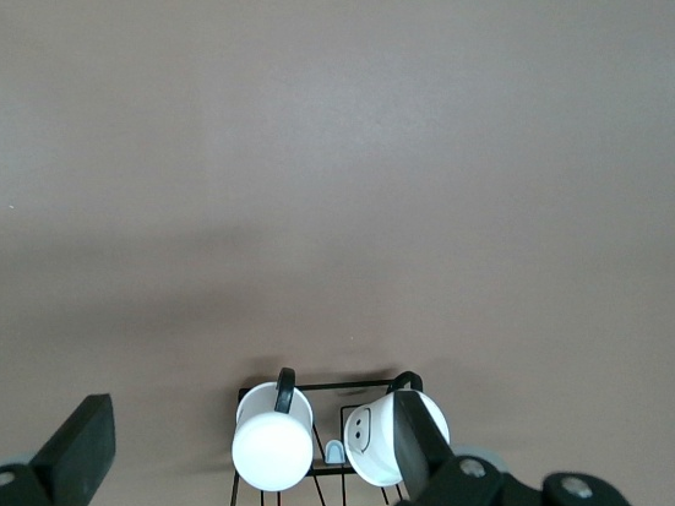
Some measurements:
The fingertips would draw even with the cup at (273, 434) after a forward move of 0.31 metres.
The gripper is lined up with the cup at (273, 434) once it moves 0.00 metres right and 0.19 metres down.
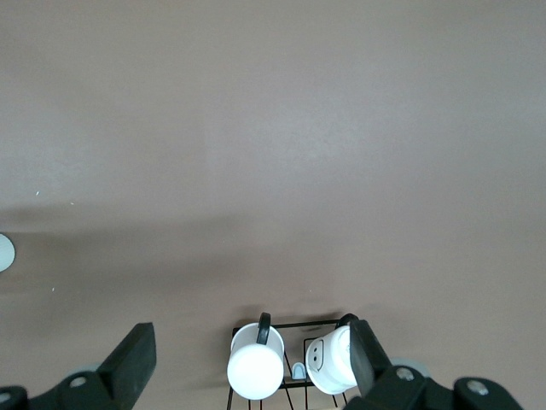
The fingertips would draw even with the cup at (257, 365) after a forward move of 0.31 metres.
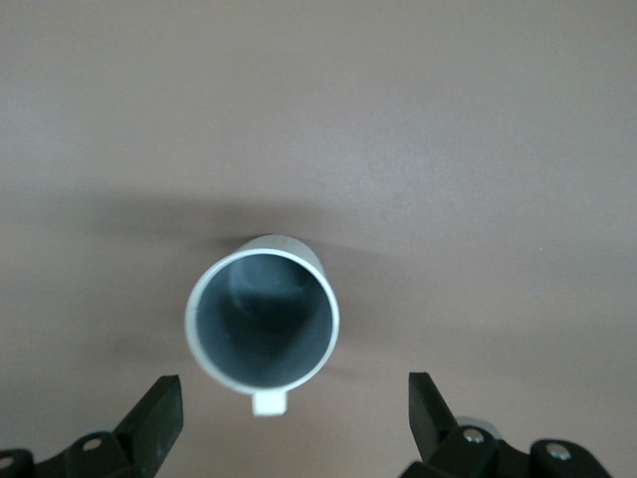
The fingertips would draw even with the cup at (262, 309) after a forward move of 0.14 metres.
